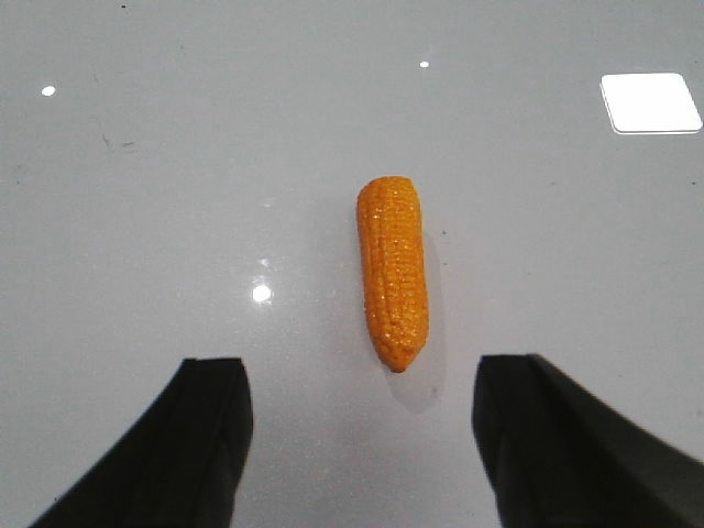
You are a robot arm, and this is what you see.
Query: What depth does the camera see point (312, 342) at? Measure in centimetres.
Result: 34.8 cm
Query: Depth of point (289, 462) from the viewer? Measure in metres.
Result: 0.307 m
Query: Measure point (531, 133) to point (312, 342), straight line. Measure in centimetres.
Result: 24.6 cm
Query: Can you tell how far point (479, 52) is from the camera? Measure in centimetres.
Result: 50.2 cm
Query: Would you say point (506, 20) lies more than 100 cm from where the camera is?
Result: No
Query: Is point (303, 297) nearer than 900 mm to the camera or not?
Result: Yes
